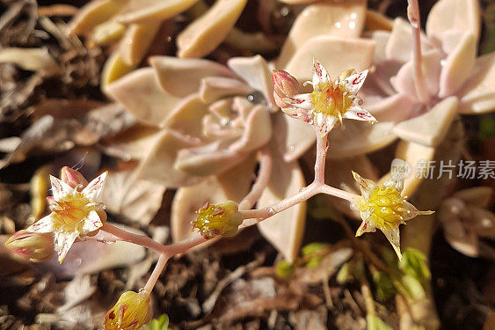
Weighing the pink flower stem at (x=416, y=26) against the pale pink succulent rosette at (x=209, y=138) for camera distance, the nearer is the pink flower stem.
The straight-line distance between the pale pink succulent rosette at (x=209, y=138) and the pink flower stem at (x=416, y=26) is 8.5 cm.
